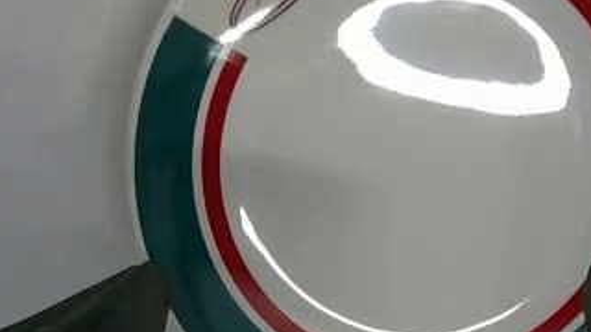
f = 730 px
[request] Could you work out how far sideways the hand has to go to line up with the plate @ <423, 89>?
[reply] right by 1.4 cm
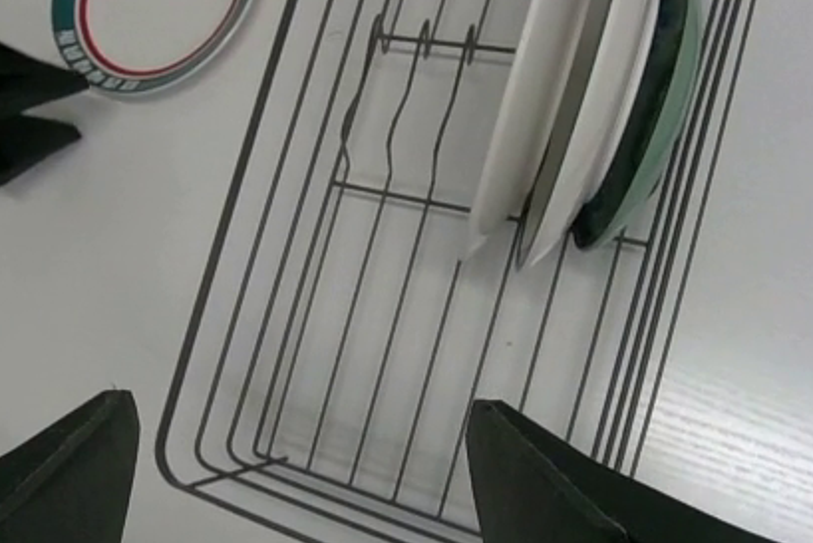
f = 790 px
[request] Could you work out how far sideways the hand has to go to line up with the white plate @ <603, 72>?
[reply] right by 13.0 cm
